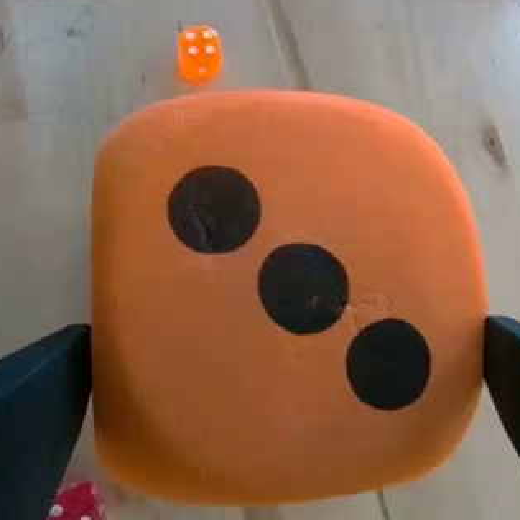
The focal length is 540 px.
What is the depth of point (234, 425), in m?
0.099
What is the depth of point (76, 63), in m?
0.193
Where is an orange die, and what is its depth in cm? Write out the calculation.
Location: (285, 297)
Opposite edges: (289, 92), (289, 501)
Apparent span = 501 - 92 = 409 px
True span ~ 8.0 cm
Depth = focal length * true span / apparent span = 540 * 8.0 / 409 = 10.6 cm
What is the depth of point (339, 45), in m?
0.212
